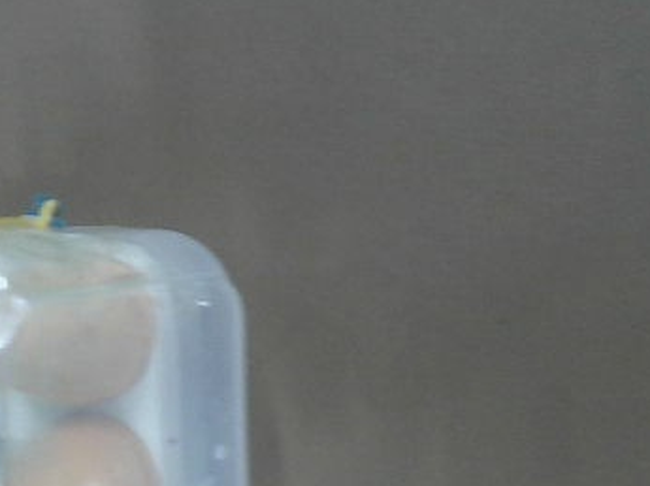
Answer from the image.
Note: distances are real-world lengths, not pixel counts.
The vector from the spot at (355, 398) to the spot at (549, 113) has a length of 10.0 centimeters.
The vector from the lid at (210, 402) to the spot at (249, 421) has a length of 1.4 centimeters.
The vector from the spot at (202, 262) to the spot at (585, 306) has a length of 11.4 centimeters.
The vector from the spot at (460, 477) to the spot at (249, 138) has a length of 11.8 centimeters.
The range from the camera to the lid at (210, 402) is 26.7 centimeters.
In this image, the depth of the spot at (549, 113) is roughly 24.5 centimeters.
